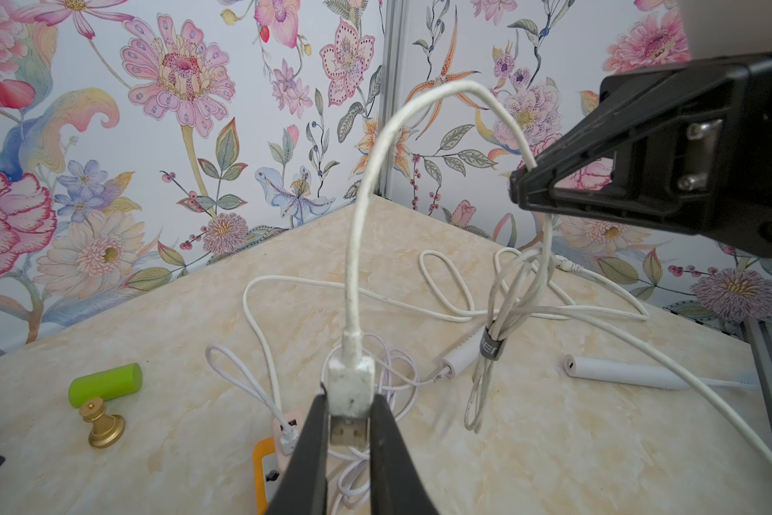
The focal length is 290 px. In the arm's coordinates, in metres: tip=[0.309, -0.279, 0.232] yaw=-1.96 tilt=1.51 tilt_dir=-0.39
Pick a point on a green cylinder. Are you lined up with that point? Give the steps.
Green cylinder: at (115, 382)
Spot straight below the gripper: (351, 412)
Offset right in the picture ~ -0.249 m
Offset up in the picture ~ 0.146 m
Picture right, in the arm's axes = (cos(yaw), sin(yaw)) = (cos(-1.96), sin(-1.96)) = (-0.379, -0.925)
Picture up, in the arm's axes = (-sin(yaw), cos(yaw)) = (0.925, -0.379)
Move = offset right * picture right + offset up * picture up = -0.249 * (-0.379, -0.925) + 0.146 * (0.925, -0.379) = (0.229, 0.175) m
Target = tip + move = (0.309, -0.279) + (0.229, 0.175) = (0.538, -0.104) m
Distance to move = sqrt(0.229**2 + 0.175**2) = 0.288 m
Lined up (within 0.02 m)? 0.288 >= 0.02, so no
